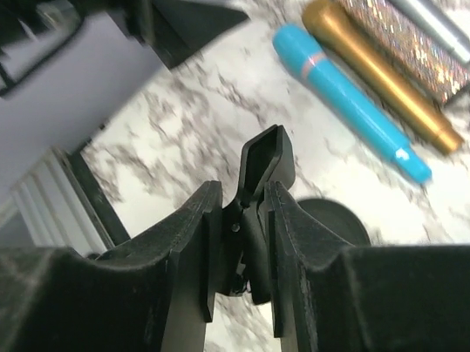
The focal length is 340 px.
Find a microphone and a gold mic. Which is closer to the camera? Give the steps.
Microphone: pixel (436, 72), depth: about 33.5 cm
Gold mic: pixel (326, 21), depth: about 38.7 cm
Comparison: 33.5 < 38.7
Answer: microphone
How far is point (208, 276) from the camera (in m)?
0.10
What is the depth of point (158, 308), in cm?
5.6
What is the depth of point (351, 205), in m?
0.36
